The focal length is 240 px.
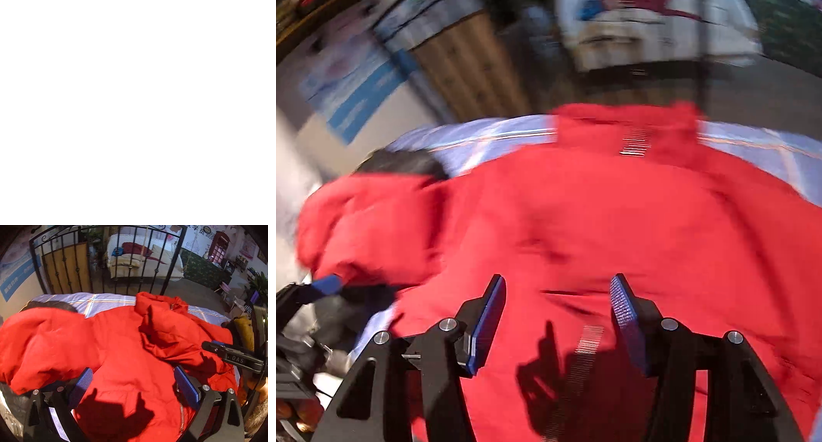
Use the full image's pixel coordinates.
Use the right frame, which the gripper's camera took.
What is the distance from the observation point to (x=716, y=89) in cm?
91.8

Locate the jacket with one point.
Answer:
(597, 218)

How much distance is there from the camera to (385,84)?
82.8 centimetres

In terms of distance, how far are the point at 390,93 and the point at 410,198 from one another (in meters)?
1.039

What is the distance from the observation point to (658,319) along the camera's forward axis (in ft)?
0.259

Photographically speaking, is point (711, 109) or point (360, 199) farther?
point (711, 109)

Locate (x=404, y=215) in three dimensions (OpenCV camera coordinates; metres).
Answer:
(-0.208, -0.007, 0.296)

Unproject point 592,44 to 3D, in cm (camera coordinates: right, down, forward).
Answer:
(20.7, -88.4, 93.0)

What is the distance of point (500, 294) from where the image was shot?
10.9cm

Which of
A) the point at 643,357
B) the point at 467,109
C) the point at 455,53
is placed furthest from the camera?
the point at 467,109

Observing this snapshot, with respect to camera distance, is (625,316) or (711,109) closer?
(625,316)

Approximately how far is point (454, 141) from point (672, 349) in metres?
0.584

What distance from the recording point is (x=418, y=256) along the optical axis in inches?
11.54

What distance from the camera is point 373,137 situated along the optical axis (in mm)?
854

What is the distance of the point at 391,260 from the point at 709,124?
0.576 m

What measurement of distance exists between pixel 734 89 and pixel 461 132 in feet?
4.700

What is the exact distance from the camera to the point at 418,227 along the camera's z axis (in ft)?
0.978

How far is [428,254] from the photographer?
0.967ft
